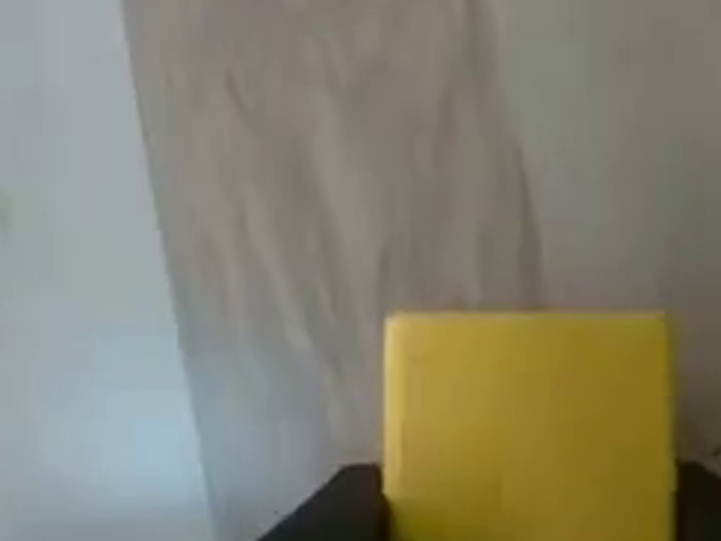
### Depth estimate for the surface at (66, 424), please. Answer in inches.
About 4.7 inches

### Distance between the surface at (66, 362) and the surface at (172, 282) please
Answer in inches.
About 0.7 inches

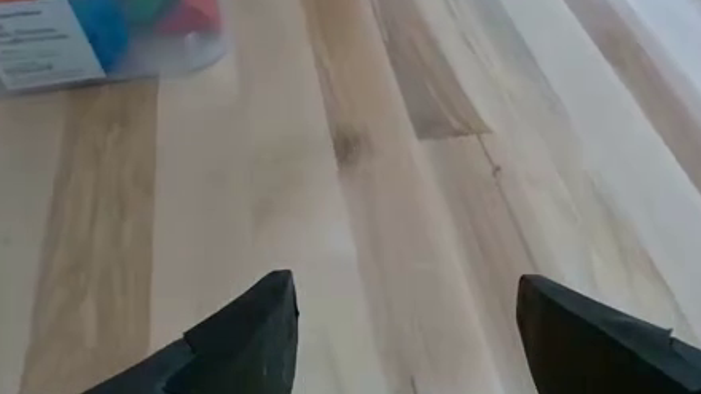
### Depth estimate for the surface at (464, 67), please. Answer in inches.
About 12.0 inches

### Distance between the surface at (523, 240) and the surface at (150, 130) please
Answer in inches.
About 7.6 inches

